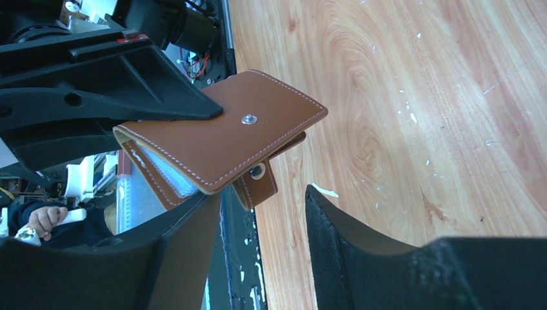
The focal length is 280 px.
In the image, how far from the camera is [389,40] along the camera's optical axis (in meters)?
0.249

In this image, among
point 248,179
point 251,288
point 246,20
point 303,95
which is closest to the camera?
point 248,179

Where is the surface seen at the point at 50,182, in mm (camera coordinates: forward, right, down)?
(914, -733, 96)

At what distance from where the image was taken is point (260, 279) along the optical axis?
0.333 m

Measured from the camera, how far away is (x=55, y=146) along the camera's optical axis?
6.60 inches

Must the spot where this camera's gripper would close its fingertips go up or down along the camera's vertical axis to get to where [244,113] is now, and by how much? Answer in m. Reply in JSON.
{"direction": "up", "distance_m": 0.044}

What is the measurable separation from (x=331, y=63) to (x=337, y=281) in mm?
264

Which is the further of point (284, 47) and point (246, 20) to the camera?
point (246, 20)

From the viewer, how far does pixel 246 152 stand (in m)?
0.141

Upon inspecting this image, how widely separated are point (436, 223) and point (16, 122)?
0.910 ft

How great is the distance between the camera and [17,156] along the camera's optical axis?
164 mm

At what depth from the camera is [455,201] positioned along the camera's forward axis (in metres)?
0.198

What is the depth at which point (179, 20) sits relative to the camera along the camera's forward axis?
1.359ft

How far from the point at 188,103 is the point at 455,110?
0.192 metres

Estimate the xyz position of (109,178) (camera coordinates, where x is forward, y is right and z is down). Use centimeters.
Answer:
(77.9, -45.5, 7.0)

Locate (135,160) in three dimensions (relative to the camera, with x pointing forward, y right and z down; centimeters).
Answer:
(15.6, -7.6, 0.4)

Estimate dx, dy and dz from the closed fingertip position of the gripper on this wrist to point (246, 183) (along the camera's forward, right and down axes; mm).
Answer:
(8, -8, -3)

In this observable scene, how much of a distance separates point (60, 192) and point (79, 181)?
0.069 meters

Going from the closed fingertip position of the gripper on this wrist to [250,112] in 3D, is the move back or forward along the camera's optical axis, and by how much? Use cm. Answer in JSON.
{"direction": "forward", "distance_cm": 1.9}

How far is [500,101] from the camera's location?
18.6 centimetres

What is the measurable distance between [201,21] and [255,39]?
10.5 cm

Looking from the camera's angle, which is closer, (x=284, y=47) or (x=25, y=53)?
(x=25, y=53)

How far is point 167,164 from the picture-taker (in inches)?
5.66

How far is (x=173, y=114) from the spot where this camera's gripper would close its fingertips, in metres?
0.066

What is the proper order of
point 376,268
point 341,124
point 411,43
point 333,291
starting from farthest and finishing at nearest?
point 341,124 → point 411,43 → point 333,291 → point 376,268

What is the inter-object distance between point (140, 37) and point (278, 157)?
0.644 feet

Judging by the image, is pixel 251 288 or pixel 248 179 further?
pixel 251 288
